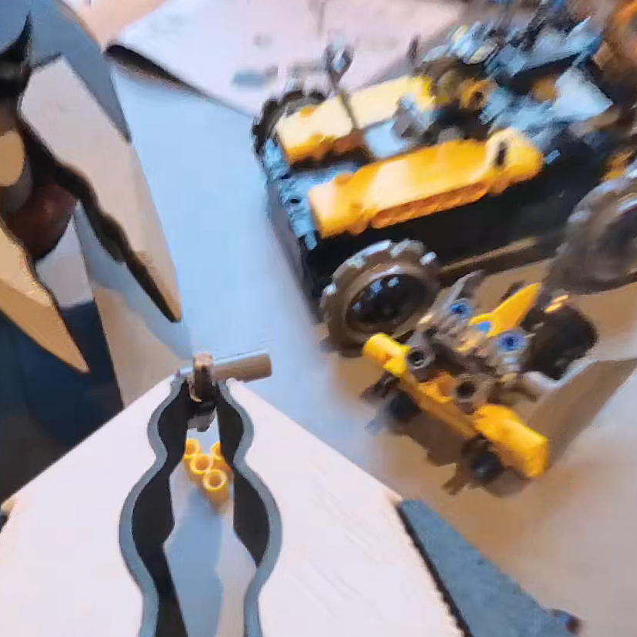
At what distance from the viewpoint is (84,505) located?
0.09 metres

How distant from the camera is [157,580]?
0.592 ft

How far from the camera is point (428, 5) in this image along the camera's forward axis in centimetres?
41.2

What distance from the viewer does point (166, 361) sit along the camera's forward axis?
0.24 meters

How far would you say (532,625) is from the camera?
7.6 centimetres

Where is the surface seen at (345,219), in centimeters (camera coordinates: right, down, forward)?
(0.7, -2.9, 22.5)

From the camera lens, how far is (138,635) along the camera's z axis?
0.07m

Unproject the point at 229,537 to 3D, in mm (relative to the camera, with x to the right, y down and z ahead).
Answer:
(-27, 69, 183)

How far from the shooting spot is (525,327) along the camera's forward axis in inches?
7.70

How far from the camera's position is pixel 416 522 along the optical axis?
0.09 m

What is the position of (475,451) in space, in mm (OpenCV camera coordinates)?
(41, 38, 172)

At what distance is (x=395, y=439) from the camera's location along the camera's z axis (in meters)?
0.21
